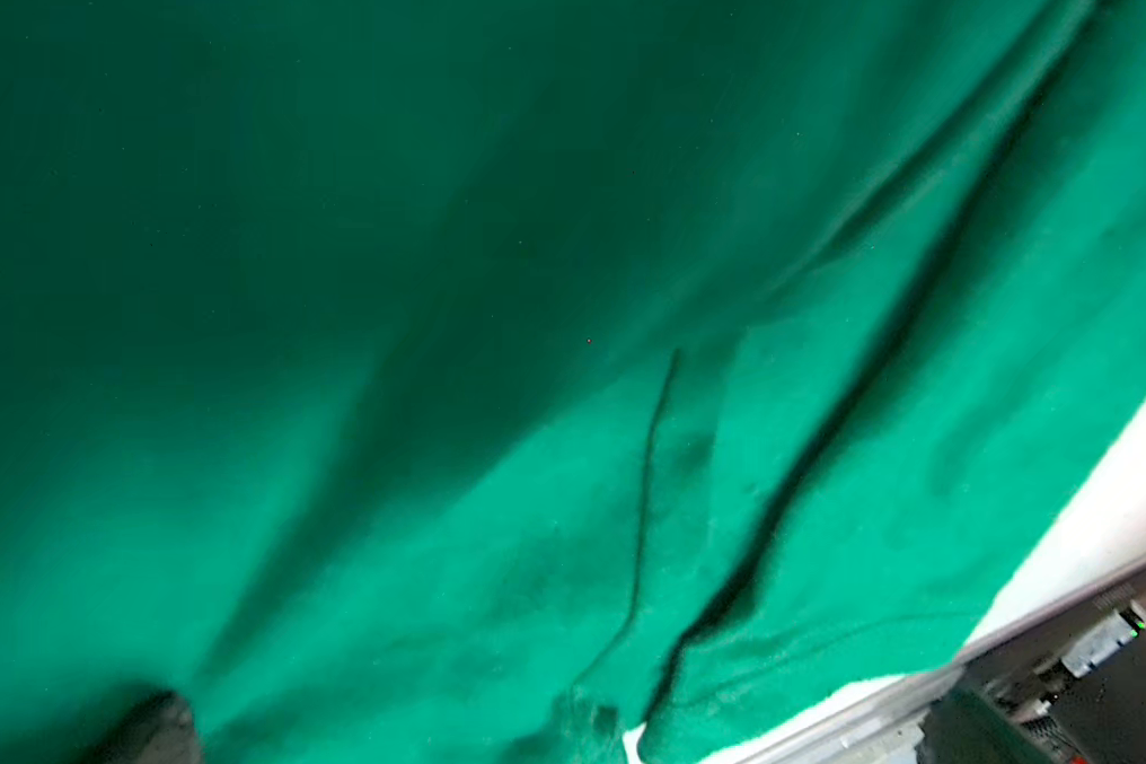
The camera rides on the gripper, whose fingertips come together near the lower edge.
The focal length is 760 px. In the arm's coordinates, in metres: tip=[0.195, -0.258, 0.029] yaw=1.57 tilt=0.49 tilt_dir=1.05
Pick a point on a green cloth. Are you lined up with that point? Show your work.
Green cloth: at (415, 187)
Going straight down, the gripper lands at: (482, 578)
Error right in the image ~ -0.002 m
Error up in the image ~ 0.062 m
Image right, in the arm's axes = (cos(yaw), sin(yaw)) = (cos(1.57), sin(1.57)) = (0.001, 1.000)
Image up, in the arm's axes = (-sin(yaw), cos(yaw)) = (-1.000, 0.001)
Move = error right * image right + error up * image up = -0.002 * (0.001, 1.000) + 0.062 * (-1.000, 0.001) = (-0.062, -0.002) m
Target = tip + move = (0.195, -0.258) + (-0.062, -0.002) = (0.133, -0.260) m
Distance to move = sqrt((-0.062)**2 + (-0.002)**2) = 0.062 m
Lined up (within 0.02 m)? 0.062 >= 0.02, so no
